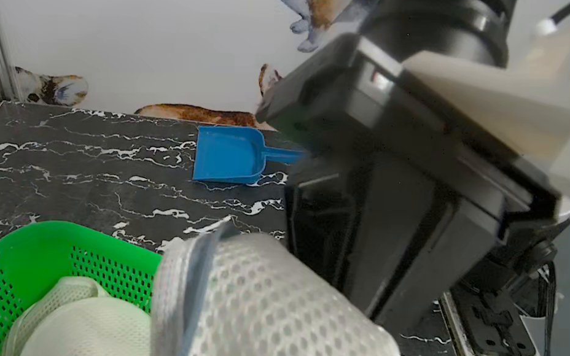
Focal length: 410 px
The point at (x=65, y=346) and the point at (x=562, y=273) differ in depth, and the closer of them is the point at (x=65, y=346).
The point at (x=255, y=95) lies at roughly 77.9 cm from the camera.
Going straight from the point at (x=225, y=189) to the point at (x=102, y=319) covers 27.5 cm.
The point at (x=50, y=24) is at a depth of 64.0 cm.
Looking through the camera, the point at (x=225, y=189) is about 63.9 cm away.
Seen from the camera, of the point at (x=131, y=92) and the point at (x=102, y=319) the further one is the point at (x=131, y=92).
